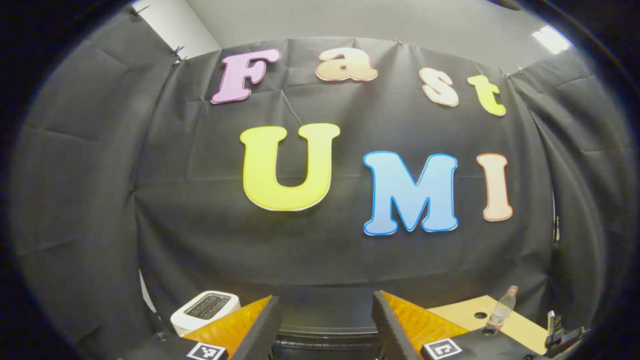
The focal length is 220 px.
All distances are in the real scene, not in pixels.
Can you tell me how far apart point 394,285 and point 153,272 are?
1.013 m

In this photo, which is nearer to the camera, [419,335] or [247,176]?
[419,335]

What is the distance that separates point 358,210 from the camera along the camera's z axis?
0.673 metres

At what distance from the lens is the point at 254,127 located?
0.732m

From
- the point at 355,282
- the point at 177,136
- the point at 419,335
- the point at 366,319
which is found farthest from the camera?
the point at 177,136

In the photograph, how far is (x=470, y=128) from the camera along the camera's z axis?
721 millimetres

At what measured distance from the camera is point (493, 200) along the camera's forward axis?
656 mm

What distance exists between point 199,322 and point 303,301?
27.4 centimetres

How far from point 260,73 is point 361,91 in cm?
43.3

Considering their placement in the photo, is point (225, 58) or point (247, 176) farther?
point (225, 58)

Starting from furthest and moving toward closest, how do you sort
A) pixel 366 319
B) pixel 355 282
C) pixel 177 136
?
pixel 177 136 > pixel 355 282 > pixel 366 319

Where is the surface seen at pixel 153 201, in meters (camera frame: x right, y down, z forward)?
(-0.692, 0.075, 0.677)

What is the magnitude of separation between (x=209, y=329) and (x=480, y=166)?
964 mm

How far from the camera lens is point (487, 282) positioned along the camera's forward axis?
23.73 inches

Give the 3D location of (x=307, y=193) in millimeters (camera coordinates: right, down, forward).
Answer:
(-39, 50, 673)

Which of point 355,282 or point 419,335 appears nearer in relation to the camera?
point 419,335

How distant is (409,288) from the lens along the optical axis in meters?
0.624

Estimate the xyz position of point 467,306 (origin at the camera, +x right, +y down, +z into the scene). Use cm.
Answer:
(60.0, 55.2, 54.4)

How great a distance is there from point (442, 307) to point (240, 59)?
151.1 centimetres

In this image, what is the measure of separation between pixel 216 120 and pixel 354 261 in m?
0.789

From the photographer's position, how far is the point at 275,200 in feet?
2.204

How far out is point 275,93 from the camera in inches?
29.94

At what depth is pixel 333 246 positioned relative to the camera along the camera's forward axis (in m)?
0.655
